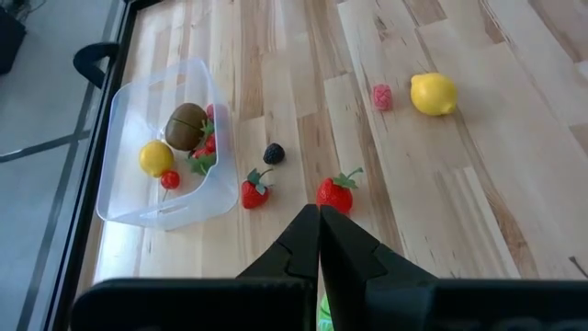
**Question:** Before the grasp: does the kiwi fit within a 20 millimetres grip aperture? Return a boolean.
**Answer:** false

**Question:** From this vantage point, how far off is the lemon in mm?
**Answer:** 382 millimetres

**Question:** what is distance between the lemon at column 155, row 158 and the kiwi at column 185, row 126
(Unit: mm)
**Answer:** 56 millimetres

